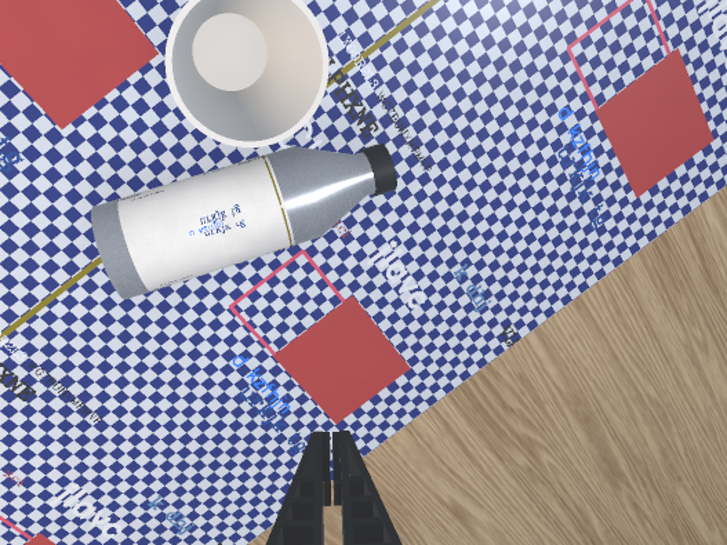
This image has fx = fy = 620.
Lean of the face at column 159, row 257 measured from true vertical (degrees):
87°
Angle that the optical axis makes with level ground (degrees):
62°
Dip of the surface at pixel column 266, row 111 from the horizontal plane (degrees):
84°
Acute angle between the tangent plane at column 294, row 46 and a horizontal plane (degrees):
83°
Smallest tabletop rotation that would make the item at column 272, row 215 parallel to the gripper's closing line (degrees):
13°
